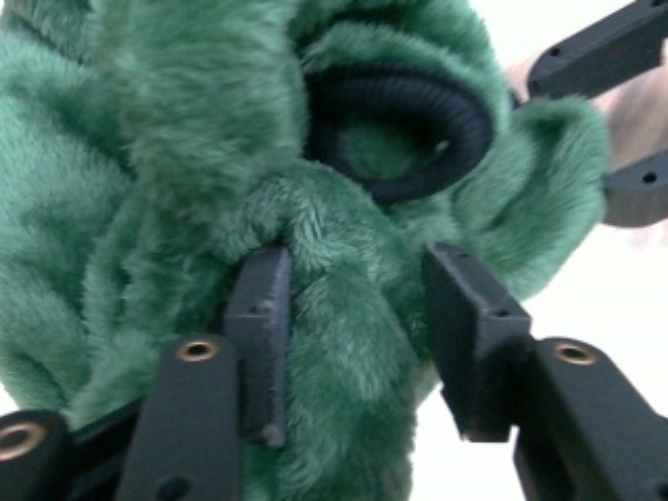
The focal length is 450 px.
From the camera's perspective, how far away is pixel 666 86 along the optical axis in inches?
8.03

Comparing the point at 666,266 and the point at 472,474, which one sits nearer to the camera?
the point at 472,474

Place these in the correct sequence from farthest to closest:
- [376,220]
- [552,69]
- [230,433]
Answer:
[552,69], [376,220], [230,433]

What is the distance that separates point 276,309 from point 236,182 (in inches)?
1.10

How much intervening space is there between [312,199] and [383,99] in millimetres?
33

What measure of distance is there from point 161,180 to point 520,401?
7.2 cm

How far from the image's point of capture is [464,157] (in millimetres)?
113

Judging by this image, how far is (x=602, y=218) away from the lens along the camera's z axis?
129 millimetres

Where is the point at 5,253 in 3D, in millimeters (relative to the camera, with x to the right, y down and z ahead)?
(-66, 1, 89)

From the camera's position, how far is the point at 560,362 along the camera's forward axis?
6.5 cm

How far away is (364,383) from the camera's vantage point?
83mm

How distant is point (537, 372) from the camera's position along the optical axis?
0.213 feet

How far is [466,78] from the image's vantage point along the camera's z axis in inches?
4.38

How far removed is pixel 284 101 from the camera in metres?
0.097

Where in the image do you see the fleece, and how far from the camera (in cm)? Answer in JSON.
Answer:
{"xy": [191, 157], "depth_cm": 8.7}

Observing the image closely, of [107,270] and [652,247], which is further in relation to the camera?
[652,247]

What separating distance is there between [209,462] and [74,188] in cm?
8.4

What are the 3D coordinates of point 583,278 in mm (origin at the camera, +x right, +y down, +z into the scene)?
(81, 9, 150)
